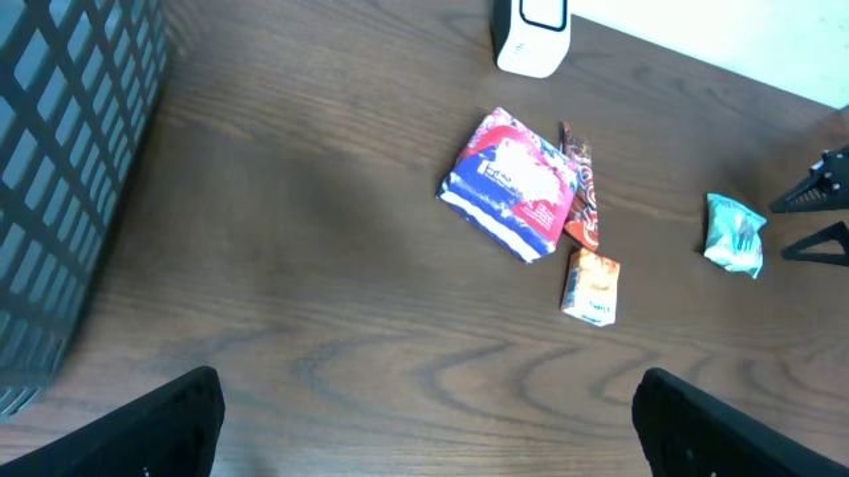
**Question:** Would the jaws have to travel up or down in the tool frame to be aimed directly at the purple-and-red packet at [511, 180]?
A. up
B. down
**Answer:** B.

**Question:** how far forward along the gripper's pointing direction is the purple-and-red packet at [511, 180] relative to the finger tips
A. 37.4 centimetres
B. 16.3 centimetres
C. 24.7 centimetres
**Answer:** A.

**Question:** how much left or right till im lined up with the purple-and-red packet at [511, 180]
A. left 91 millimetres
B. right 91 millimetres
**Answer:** B.

